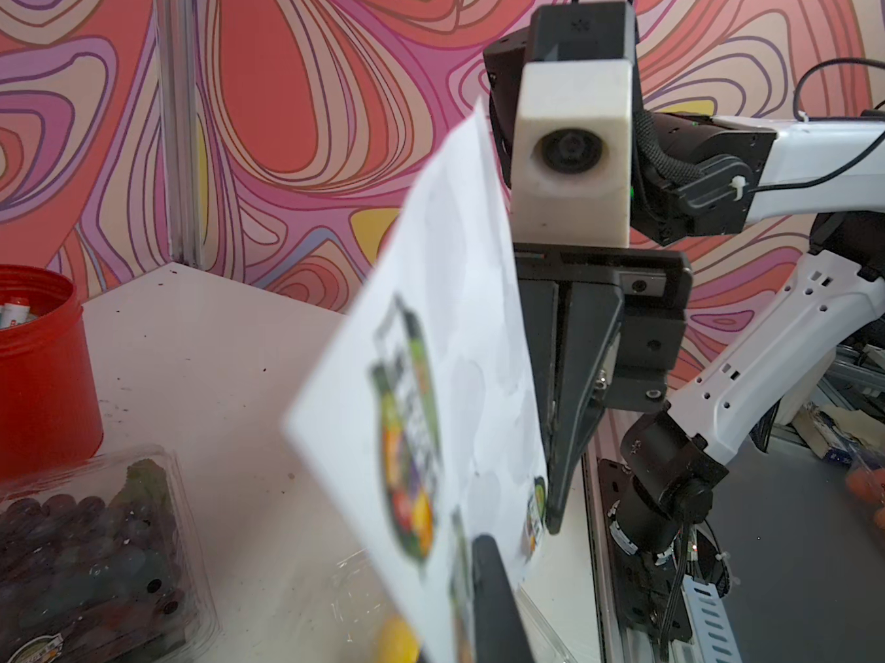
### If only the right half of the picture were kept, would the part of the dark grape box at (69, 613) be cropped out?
yes

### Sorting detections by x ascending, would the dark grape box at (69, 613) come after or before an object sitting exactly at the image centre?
before

